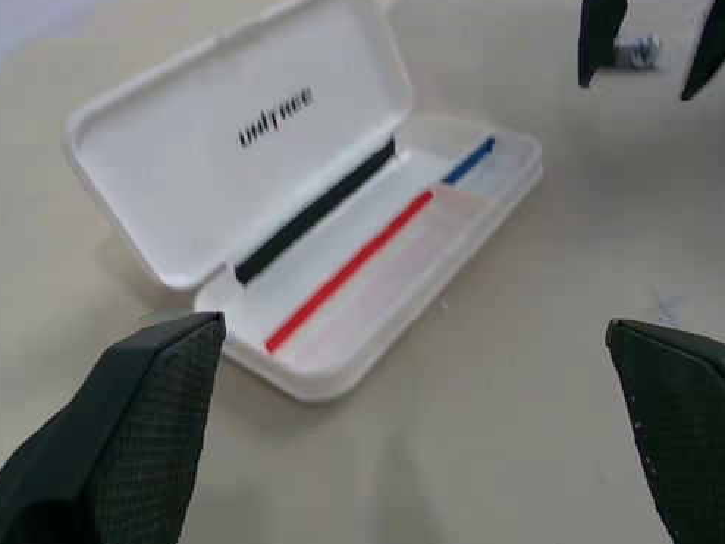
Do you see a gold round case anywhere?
No.

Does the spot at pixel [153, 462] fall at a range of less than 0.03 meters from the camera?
No.

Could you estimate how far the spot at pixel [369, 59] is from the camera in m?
Roughly 0.303 meters.

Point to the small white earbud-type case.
No small white earbud-type case visible.

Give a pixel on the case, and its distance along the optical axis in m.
[305, 194], 0.287 meters

